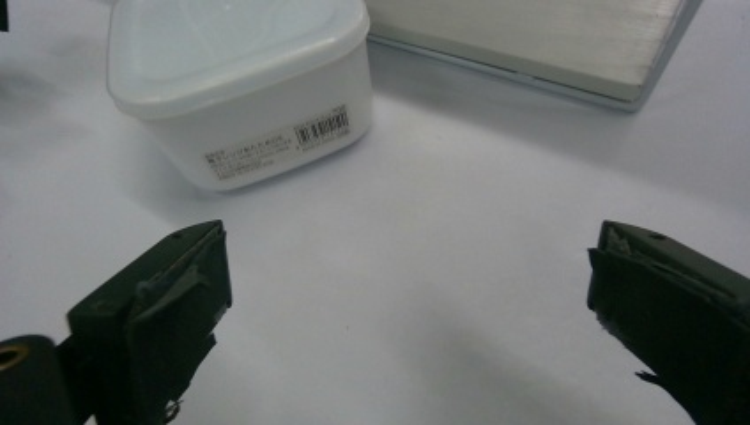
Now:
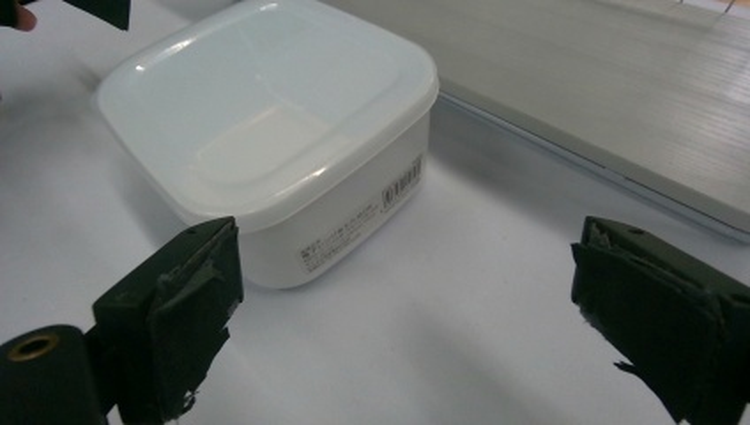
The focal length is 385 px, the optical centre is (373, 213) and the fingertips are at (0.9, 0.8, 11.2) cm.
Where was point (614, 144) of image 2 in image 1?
[522, 51]
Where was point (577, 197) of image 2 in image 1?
[500, 101]
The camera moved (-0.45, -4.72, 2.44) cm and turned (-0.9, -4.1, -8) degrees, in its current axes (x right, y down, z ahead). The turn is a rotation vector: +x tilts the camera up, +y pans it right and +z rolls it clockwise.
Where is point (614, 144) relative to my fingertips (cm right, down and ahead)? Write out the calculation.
Match in image 1: (522, 51)
Lens distortion: small
With the camera's turn undone = (522, 51) rotated by (0.9, 4.1, 8) degrees = (578, 64)
Shift in y = 64 - 144 = -80 px
Pixels from centre = 64 - 213 = -149 px
Depth = (focal length * move down - pixels from centre * move ahead) / shift = (385 * (-4.72) - (-149) * 2.44) / (-80) = (-1817.2 - (-363.56)) / (-80) = -1453.64 / (-80) = 18.2 cm
Right of the camera = (x - centre x) * depth / focal length = (614 - 373) * 18.2 / 385 = 11.4 cm
Down from the camera = (y - centre y) * depth / focal length = (144 - 213) * 18.2 / 385 = -3.3 cm
From the fingertips = (right, down, depth) - fingertips = (11.4, -3.3, 18.2) - (0.9, 0.8, 11.2) = (10.5, -4.1, 7.0) cm
Between the fingers? no
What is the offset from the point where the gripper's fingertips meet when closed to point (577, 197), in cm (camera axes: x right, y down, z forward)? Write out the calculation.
Match in image 1: (500, 101)
Lens distortion: small
With the camera's turn undone = (500, 101) rotated by (0.9, 4.1, 8) degrees = (547, 113)
Shift in y = 113 - 197 = -84 px
Pixels from centre = 113 - 213 = -100 px
Depth = (focal length * move down - pixels from centre * move ahead) / shift = (385 * (-4.72) - (-100) * 2.44) / (-84) = (-1817.2 - (-244)) / (-84) = -1573.2 / (-84) = 18.7 cm
Right of the camera = (x - centre x) * depth / focal length = (577 - 373) * 18.7 / 385 = 9.9 cm
Down from the camera = (y - centre y) * depth / focal length = (197 - 213) * 18.7 / 385 = -0.8 cm
From the fingertips = (right, down, depth) - fingertips = (9.9, -0.8, 18.7) - (0.9, 0.8, 11.2) = (9.0, -1.6, 7.5) cm
Between the fingers? no
